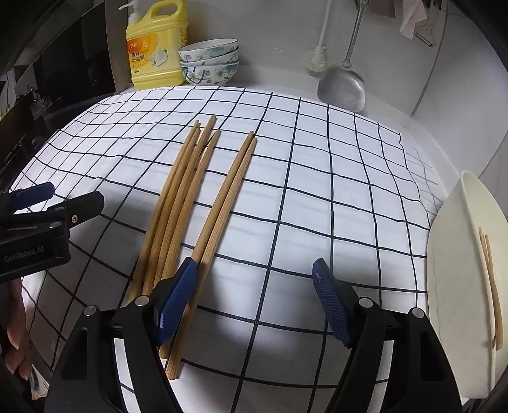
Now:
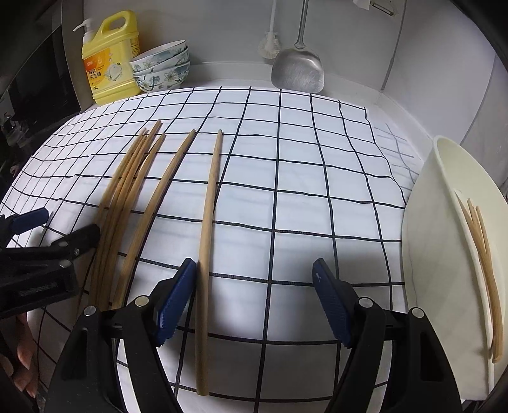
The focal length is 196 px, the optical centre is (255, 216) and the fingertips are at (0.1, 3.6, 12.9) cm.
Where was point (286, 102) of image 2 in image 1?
[333, 118]
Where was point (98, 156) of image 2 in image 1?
[145, 140]
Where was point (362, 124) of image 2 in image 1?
[397, 148]
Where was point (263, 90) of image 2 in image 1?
[312, 103]
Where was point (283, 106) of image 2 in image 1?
[329, 122]
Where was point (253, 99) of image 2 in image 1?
[302, 110]
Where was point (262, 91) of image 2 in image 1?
[310, 104]
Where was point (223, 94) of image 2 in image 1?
[275, 100]
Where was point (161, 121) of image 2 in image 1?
[215, 116]
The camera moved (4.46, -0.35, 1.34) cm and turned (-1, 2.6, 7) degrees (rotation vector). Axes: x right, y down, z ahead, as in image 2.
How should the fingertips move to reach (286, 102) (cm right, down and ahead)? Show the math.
Same point in image 1: (333, 118)
Lens distortion: too large to triangulate
Estimated depth ≈ 24.8 cm
Right of the camera ≈ 4.6 cm
Down from the camera ≈ -16.8 cm
From the fingertips = (right, down, depth) - fingertips = (4.6, -16.8, 24.8) - (0.1, 3.6, 12.9) = (4.5, -20.4, 11.9) cm
Between the fingers? no
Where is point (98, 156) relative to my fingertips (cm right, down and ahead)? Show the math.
Same point in image 1: (145, 140)
Lens distortion: too large to triangulate
Estimated depth ≈ 18.6 cm
Right of the camera ≈ -20.6 cm
Down from the camera ≈ -7.9 cm
From the fingertips = (right, down, depth) - fingertips = (-20.6, -7.9, 18.6) - (0.1, 3.6, 12.9) = (-20.7, -11.5, 5.7) cm
Between the fingers? no
